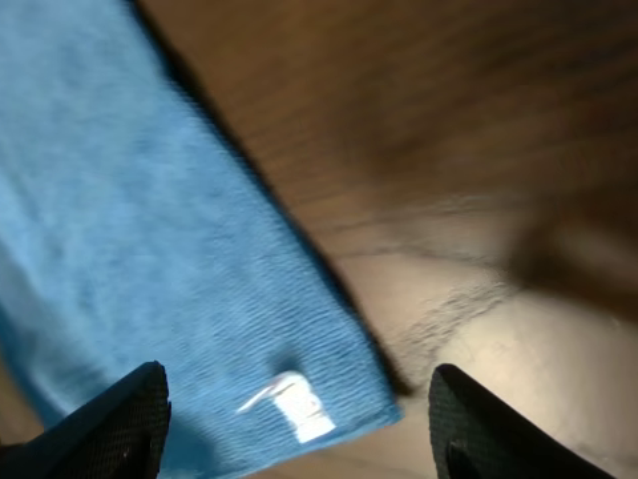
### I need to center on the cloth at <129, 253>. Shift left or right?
Left.

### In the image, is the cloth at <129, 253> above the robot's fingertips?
Yes.

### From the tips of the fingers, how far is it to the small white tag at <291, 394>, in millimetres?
About 73 millimetres.

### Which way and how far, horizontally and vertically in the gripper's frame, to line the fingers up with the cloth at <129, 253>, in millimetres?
Left: 80 millimetres, down: 21 millimetres.

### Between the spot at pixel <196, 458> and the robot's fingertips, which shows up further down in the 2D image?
The spot at pixel <196, 458>.

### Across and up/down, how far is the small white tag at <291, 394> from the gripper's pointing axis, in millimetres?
Left: 2 millimetres, down: 51 millimetres.

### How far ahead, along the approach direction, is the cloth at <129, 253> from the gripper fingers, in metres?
About 0.111 metres.

